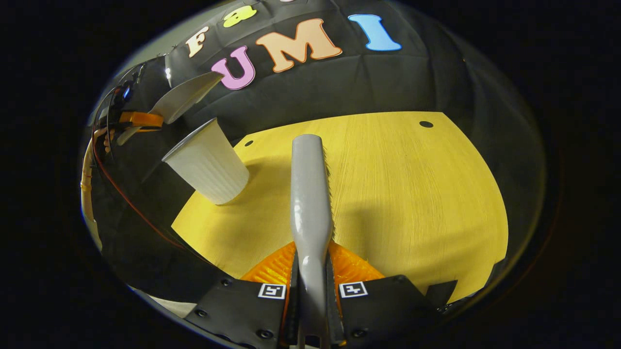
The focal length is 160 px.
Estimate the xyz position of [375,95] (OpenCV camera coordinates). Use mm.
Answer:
(222, -346, 400)

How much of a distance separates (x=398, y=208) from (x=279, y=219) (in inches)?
8.39

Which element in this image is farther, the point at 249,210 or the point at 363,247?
the point at 249,210

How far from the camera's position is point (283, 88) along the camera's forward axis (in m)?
0.452

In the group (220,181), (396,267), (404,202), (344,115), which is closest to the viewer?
(396,267)

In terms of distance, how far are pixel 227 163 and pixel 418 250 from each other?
416 mm

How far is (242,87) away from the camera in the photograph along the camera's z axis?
1.517 feet

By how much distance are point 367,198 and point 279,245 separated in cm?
17.6

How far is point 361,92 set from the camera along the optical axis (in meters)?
0.404

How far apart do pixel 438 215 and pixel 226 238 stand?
0.408 meters

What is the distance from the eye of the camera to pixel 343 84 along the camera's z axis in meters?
0.393

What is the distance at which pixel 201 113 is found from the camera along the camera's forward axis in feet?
1.954

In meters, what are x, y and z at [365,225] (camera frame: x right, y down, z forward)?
(0.092, 0.064, 0.233)

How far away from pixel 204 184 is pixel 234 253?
0.189 metres

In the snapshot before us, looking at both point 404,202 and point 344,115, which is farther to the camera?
point 344,115

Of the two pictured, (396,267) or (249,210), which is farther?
(249,210)

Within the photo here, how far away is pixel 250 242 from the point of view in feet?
0.907

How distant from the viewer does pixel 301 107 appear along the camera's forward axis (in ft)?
1.681

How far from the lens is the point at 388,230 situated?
21.3 centimetres

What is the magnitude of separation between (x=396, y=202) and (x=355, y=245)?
0.107m

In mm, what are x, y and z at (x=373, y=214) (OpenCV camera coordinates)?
(109, 44, 241)

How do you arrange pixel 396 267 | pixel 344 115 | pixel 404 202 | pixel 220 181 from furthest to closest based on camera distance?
1. pixel 344 115
2. pixel 220 181
3. pixel 404 202
4. pixel 396 267

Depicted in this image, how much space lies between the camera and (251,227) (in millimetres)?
301
